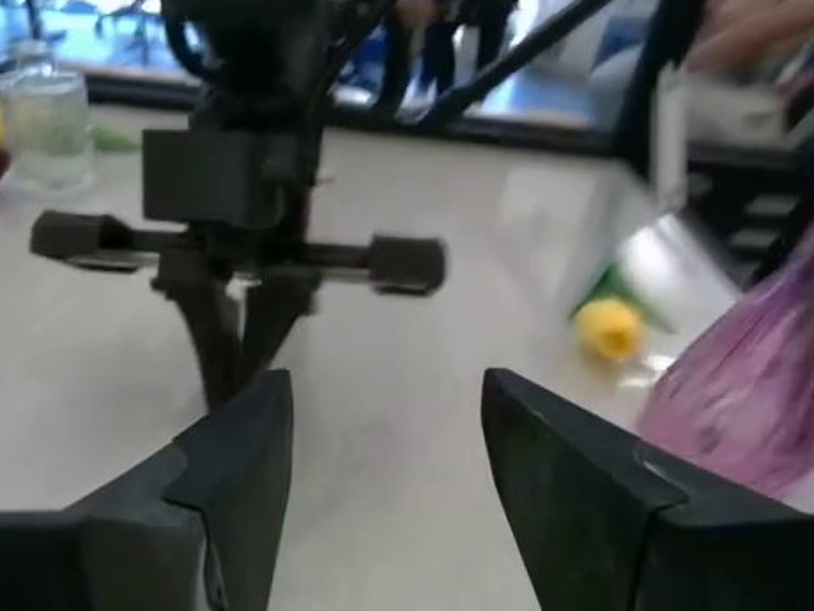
**Question:** To tow the pink vase toward the nearer side edge of the picture, do you pull it right?
**Answer:** yes

**Question:** If the robot turned its wrist camera as little as possible so that the pink vase ended up dead centre, would it turn right or left?
**Answer:** right

